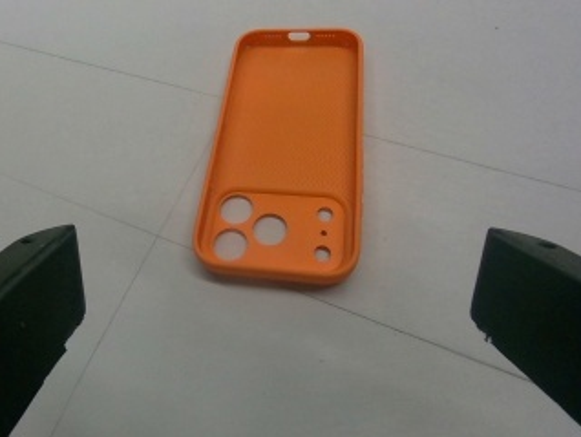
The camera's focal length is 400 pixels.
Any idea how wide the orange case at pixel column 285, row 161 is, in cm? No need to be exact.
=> ~8 centimeters
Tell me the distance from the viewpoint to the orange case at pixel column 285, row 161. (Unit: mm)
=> ~209 millimeters
